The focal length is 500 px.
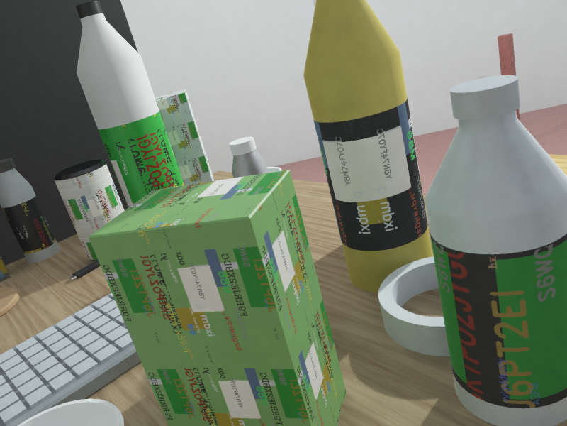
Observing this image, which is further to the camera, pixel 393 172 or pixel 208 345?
pixel 393 172

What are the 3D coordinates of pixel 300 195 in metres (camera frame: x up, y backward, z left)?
(0.024, -0.711, -0.023)

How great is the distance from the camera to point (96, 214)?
0.638 m

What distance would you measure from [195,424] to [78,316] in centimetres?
25.2

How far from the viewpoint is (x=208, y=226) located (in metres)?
0.229

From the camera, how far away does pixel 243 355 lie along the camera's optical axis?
0.839 feet

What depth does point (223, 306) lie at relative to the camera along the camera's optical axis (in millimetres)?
246

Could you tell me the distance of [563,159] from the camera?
167.1 cm

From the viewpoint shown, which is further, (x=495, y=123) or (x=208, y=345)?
(x=208, y=345)

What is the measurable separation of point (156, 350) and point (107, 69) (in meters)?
0.482

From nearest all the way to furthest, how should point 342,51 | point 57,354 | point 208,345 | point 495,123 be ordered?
point 495,123 → point 208,345 → point 342,51 → point 57,354

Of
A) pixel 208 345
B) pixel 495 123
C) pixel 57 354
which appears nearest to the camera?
pixel 495 123

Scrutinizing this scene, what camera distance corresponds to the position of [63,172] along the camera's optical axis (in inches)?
25.16

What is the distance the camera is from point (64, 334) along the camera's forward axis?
0.471 meters

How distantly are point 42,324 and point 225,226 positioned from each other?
1.306 feet

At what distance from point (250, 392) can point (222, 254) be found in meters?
0.082

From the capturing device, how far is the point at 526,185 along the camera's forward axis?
0.743 feet

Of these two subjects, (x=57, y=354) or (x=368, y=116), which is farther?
(x=57, y=354)

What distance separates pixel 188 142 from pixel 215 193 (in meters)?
0.545

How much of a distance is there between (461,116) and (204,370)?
0.182 metres

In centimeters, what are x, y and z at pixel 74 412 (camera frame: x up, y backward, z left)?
(-13.5, -34.0, 14.1)

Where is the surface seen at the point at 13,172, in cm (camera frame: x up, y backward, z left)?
(5.6, -70.0, 37.4)

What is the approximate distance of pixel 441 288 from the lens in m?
0.274
